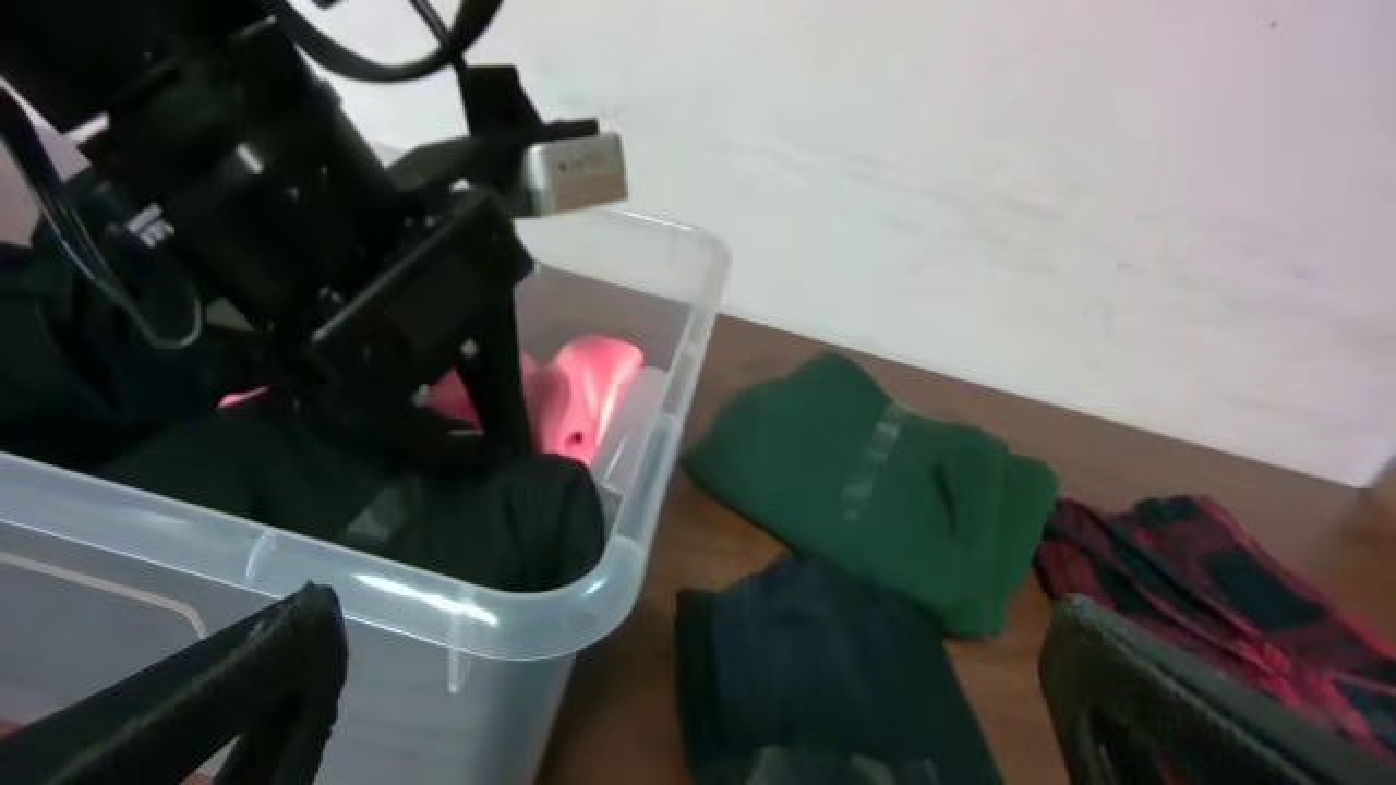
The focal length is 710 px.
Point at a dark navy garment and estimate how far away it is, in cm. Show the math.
Pixel: (840, 653)
Edges: (676, 665), (955, 672)
Span in the image = √((955 − 676)² + (672 − 665)²) = 279 px
Physical span ≈ 11.0 cm
Depth = focal length × physical span / span in the image = 710 × 11.0 / 279 = 28.0 cm
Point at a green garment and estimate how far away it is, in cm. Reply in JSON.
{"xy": [875, 480], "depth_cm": 36.1}
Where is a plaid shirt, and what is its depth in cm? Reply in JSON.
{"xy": [1222, 578], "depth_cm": 38.1}
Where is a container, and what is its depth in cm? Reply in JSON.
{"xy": [633, 544], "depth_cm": 16.0}
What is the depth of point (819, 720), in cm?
24.0
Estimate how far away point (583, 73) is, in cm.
53.8
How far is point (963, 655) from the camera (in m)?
0.32
